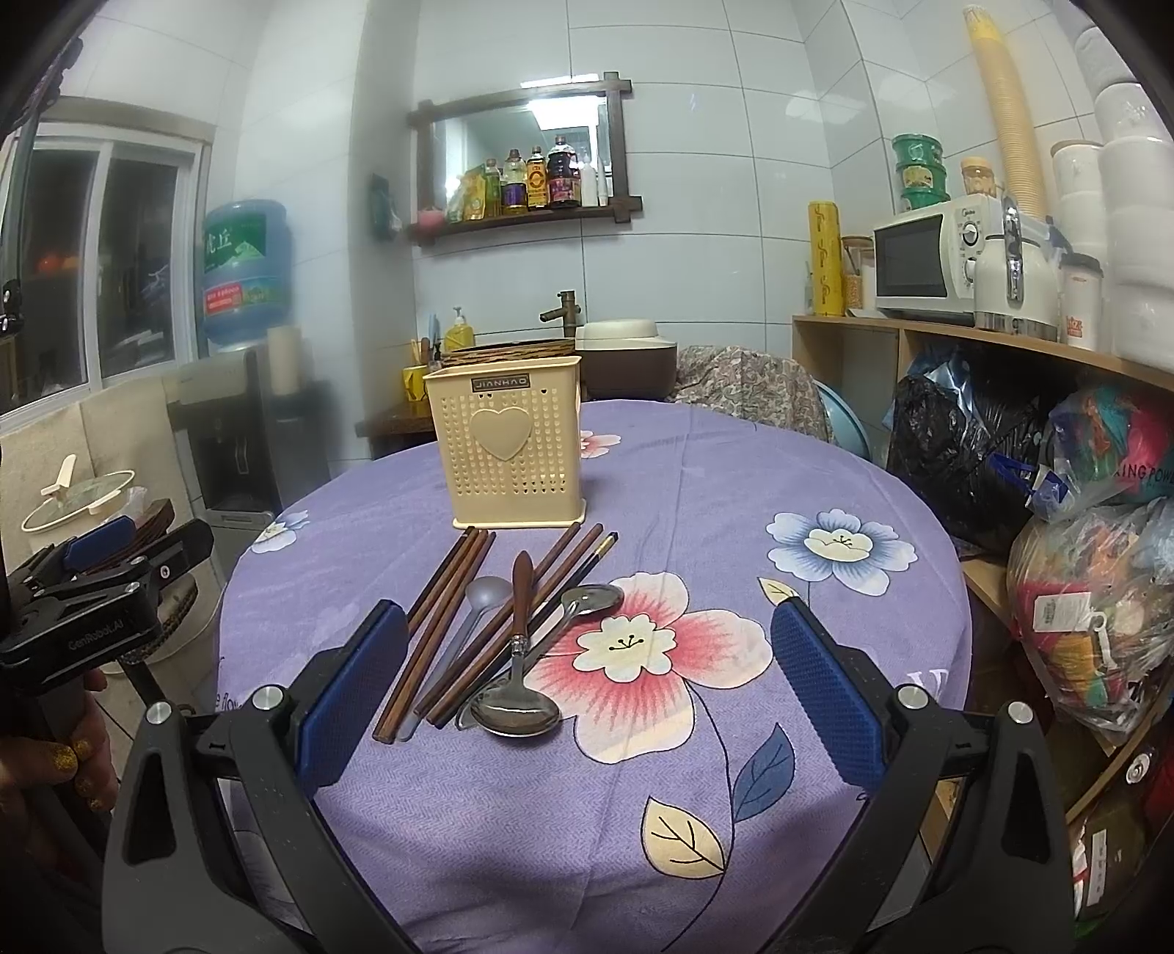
### If this photo were rotated 180 degrees, which side would the microwave at column 927, row 253 be on, left or right?
Left.

### With x increasing rightward, is the step dx from the image centre to the microwave at column 927, row 253 positive?
Yes.

